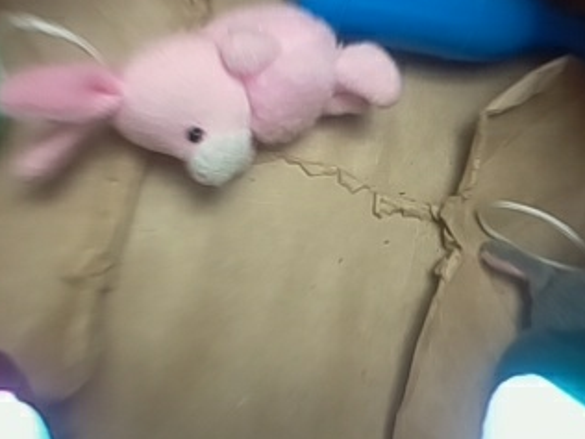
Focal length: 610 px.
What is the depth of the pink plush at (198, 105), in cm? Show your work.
True size ≈ 12.1 cm
Edge pixels: (22, 156), (386, 52)
Size in the image = √((386 − 22)² + (156 − 52)²) = 379 px
Distance from the camera = focal length × true size ÷ size in the image = 610 × 12.1 ÷ 379 = 19.5 cm
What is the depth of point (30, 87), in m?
0.170
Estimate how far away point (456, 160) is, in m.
0.234
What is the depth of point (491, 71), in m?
0.239
